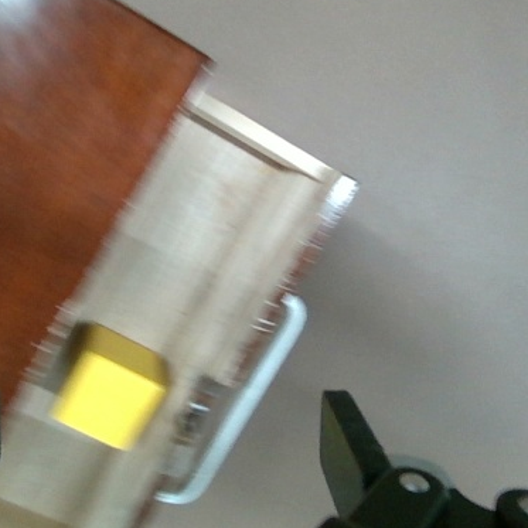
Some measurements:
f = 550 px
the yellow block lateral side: left
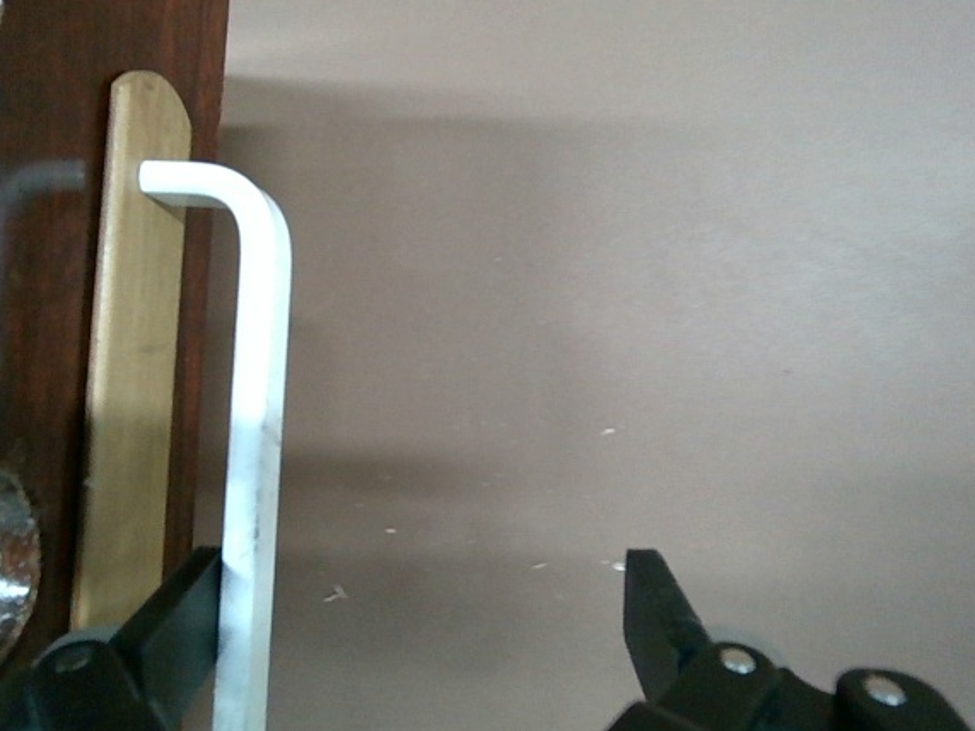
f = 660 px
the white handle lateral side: left
